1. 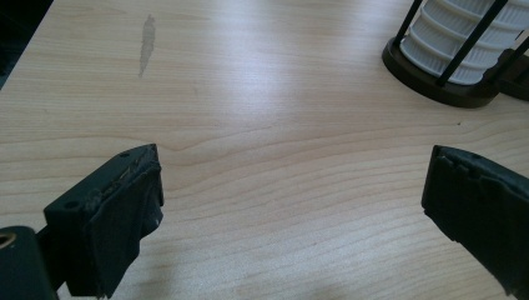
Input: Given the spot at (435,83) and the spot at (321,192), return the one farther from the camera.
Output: spot at (435,83)
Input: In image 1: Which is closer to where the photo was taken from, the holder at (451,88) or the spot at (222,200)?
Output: spot at (222,200)
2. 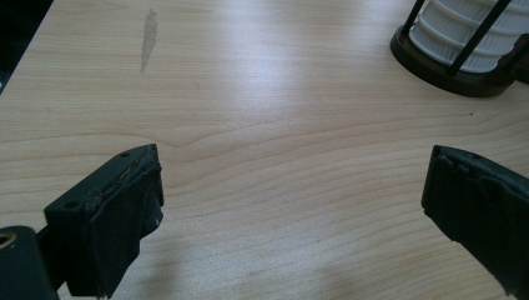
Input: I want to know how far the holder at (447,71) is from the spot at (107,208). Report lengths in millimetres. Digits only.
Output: 254
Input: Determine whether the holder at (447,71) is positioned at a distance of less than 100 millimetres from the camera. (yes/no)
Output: No
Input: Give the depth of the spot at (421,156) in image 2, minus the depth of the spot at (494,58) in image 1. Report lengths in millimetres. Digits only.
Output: -51
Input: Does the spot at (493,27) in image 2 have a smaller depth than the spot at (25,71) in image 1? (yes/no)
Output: No
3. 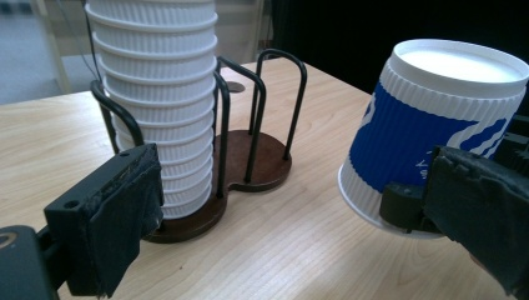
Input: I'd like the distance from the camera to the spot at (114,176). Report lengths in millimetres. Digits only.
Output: 66
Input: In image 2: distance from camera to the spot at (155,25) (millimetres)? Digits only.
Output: 217
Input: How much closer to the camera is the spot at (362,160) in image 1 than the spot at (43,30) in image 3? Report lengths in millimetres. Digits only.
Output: 1060
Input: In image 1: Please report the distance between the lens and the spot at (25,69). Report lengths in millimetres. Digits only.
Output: 163
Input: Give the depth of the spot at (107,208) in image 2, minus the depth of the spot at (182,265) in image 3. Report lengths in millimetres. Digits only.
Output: -163
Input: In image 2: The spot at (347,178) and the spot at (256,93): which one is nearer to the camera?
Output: spot at (347,178)
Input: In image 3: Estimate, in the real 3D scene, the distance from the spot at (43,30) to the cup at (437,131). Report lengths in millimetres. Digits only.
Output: 1636
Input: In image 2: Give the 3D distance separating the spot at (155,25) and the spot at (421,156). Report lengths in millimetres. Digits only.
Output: 218
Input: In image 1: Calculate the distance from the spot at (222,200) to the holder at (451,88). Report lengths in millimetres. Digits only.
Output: 216
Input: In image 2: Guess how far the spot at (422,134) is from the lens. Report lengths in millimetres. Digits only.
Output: 180
